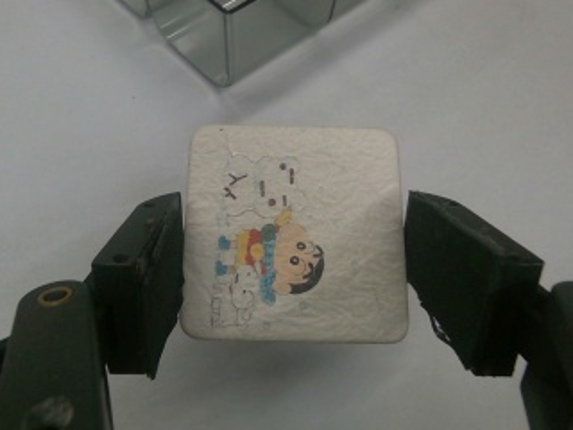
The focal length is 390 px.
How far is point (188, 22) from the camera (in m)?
0.155
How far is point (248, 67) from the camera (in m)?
0.163
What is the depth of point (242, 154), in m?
0.096
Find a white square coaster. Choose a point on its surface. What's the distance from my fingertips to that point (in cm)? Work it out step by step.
Where the fingertips would meet: pixel (289, 222), depth ≈ 11.2 cm
White square coaster: pixel (294, 255), depth ≈ 8.9 cm
Forward = object depth - fingertip depth = 8.9 - 11.2 = -2.3 cm
Right of the fingertips ≈ -0.1 cm
Down from the fingertips ≈ 0.7 cm
Straight-line distance = √(forward² + right² + down²) = √((-2.3)² + (-0.1)² + 0.7²) = 2.4 cm
